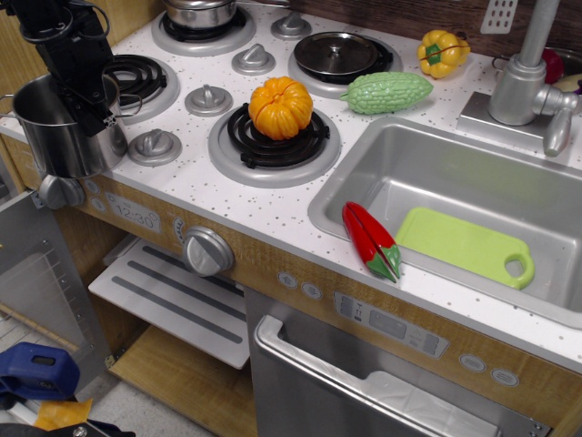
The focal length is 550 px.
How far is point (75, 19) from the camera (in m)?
0.421
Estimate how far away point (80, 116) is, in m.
0.464
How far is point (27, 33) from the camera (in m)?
0.409
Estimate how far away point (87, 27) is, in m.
0.426
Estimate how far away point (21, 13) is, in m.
0.394
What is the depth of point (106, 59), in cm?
45.6
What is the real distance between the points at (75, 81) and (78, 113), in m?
0.027
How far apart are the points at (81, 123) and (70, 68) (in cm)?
5.1
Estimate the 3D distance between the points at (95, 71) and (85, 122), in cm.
4.6
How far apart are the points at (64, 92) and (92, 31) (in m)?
0.068
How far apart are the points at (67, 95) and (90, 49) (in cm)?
5.8
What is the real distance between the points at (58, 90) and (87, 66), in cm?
4.2
